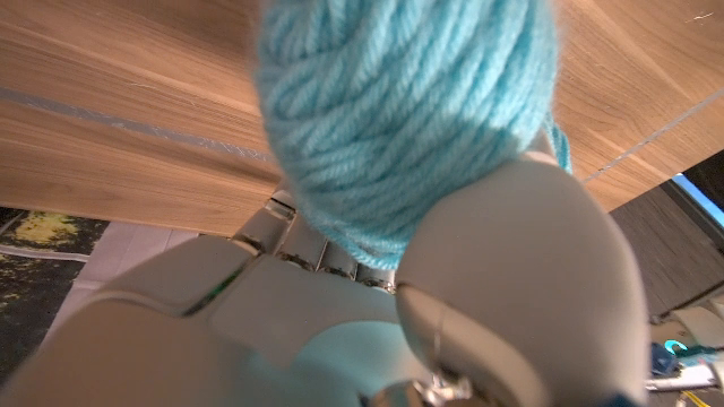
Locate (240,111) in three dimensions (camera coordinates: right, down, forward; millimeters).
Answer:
(-181, -133, 359)

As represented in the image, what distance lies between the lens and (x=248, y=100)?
349mm

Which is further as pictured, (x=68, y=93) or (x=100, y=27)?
(x=68, y=93)

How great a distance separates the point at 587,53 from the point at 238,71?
18.81 inches

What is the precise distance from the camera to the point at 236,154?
41.5 cm

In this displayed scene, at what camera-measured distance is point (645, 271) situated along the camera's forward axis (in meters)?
1.449

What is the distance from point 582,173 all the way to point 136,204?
924 mm

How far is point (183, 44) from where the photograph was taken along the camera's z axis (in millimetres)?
291

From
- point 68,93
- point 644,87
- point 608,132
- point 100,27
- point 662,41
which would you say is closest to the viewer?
point 100,27

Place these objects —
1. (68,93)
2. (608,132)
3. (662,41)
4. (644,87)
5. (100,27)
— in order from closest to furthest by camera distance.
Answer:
(100,27)
(68,93)
(662,41)
(644,87)
(608,132)

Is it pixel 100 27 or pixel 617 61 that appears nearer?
pixel 100 27

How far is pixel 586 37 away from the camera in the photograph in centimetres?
33.9

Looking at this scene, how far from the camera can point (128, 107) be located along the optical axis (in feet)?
1.108

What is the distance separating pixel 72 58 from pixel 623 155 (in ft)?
3.002

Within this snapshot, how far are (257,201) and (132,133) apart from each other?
204 millimetres

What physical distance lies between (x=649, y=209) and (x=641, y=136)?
1.533 metres

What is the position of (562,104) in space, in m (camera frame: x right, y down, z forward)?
(0.323, -0.165, 0.416)

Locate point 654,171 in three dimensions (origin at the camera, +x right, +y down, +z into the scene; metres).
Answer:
(0.671, -0.089, 0.588)

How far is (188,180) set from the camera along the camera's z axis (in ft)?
1.463

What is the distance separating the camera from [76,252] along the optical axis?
45.5cm

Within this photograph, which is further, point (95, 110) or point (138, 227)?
point (138, 227)

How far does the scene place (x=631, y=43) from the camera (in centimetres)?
35.2

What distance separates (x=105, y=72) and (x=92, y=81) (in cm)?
2.4
